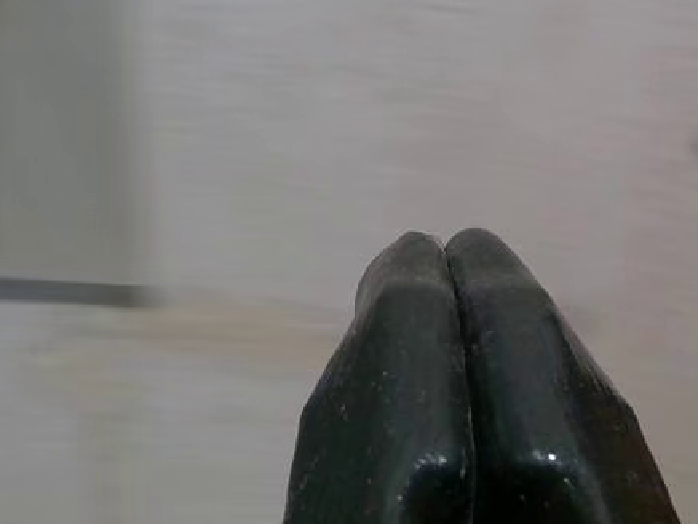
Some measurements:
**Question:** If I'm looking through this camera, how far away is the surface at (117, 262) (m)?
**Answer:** 0.261

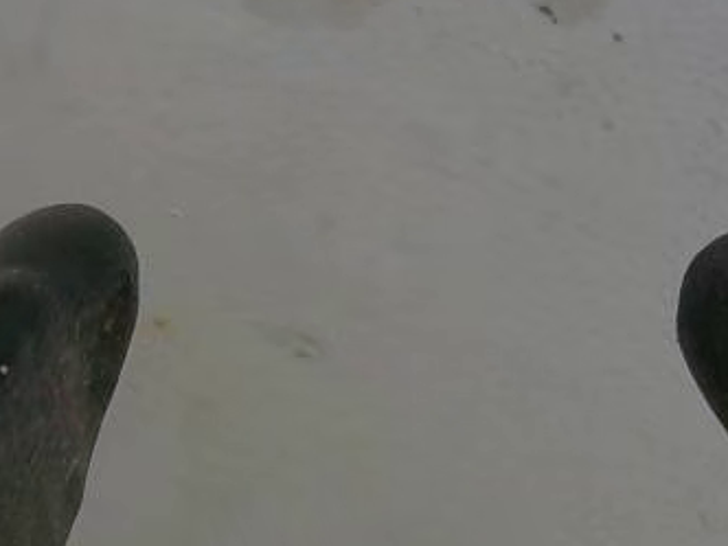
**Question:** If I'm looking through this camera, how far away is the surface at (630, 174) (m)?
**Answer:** 0.335

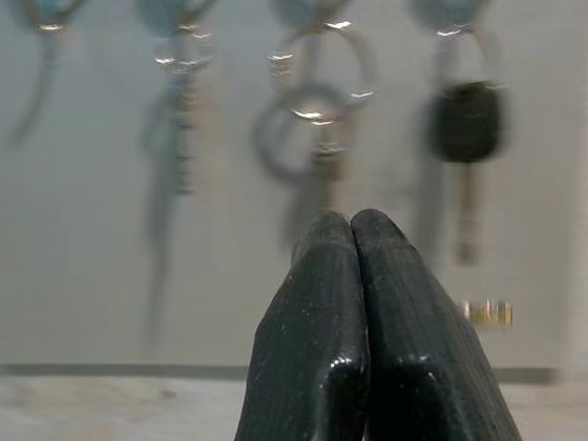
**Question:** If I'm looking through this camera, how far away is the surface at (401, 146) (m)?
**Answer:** 0.179

